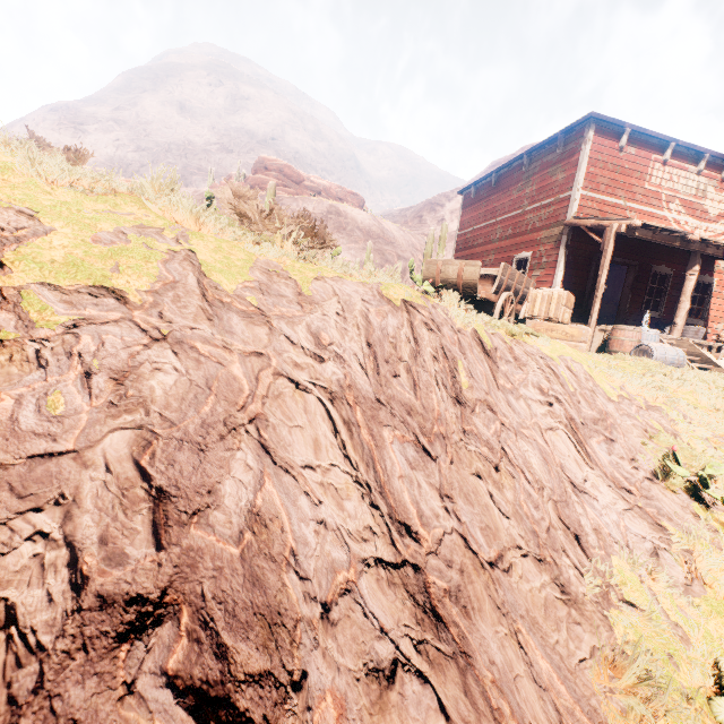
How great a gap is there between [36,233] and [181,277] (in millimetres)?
685

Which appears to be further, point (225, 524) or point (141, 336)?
point (141, 336)

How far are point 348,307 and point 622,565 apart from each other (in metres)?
3.07

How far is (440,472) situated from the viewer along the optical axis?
8.53ft

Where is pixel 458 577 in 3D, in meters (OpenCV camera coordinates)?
(0.55, 1.22, 2.05)

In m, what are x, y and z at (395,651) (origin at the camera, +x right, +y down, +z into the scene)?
(0.14, 1.25, 1.57)

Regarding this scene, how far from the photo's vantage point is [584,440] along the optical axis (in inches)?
159

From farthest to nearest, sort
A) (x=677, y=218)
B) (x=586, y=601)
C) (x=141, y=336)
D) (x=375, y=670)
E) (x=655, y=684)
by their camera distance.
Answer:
(x=677, y=218)
(x=586, y=601)
(x=655, y=684)
(x=141, y=336)
(x=375, y=670)

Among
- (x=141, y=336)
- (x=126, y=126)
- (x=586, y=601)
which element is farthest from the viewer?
(x=126, y=126)

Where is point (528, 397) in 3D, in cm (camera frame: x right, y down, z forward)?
(192, 41, 416)

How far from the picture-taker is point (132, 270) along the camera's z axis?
201cm

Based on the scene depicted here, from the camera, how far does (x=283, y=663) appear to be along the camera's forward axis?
1.10m

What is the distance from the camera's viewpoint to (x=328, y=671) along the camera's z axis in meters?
1.27

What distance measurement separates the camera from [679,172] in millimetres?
11969

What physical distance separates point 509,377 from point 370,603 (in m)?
3.24

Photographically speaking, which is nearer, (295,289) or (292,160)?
(295,289)

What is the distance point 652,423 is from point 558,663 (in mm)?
3946

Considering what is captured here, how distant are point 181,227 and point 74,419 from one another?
2303 millimetres

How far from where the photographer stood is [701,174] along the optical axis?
12.2 meters

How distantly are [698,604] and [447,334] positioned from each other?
2969 mm

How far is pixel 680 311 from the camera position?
1070 cm

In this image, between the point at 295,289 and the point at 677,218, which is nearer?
the point at 295,289

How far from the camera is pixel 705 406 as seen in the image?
5.52 metres
